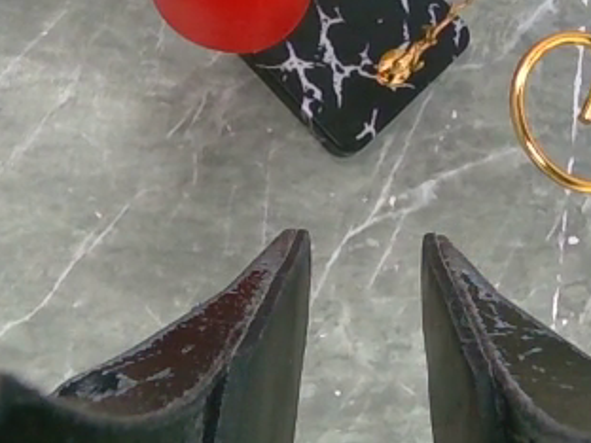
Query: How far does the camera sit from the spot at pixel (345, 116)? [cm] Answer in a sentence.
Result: From the viewpoint of this photo, the spot at pixel (345, 116) is 48.5 centimeters away.
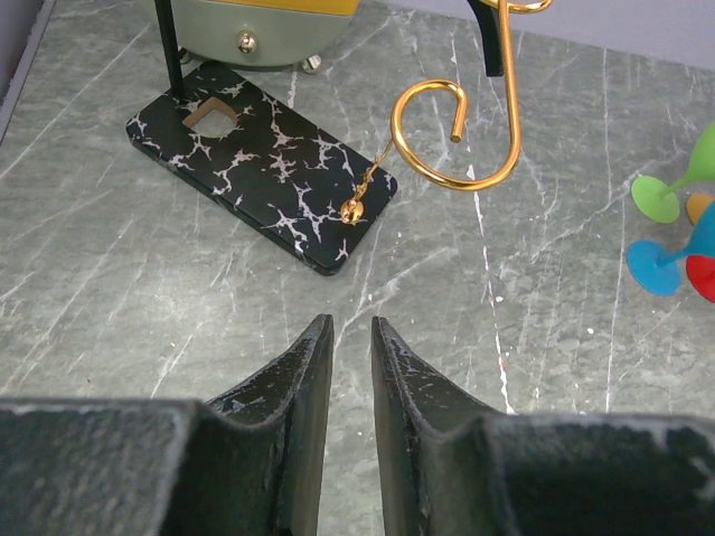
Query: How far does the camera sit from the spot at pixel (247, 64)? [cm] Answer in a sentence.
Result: From the viewpoint of this photo, the spot at pixel (247, 64) is 50.1 centimeters away.
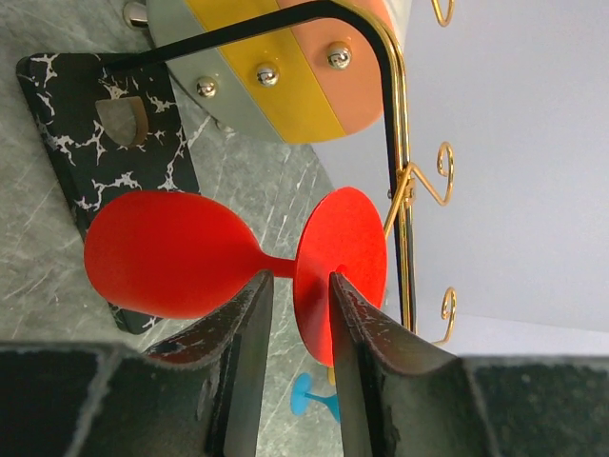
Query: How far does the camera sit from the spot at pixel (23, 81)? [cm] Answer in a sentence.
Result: From the viewpoint of this photo, the spot at pixel (23, 81) is 28.8 centimeters away.
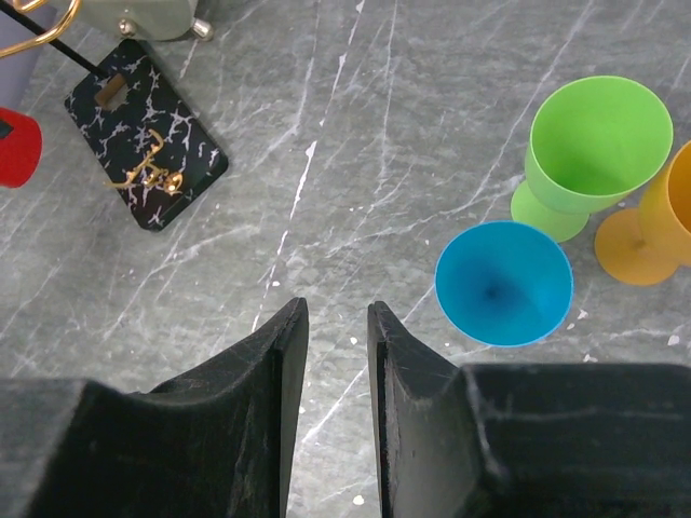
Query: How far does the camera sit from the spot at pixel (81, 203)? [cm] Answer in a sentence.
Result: From the viewpoint of this photo, the spot at pixel (81, 203) is 58.6 centimeters away.
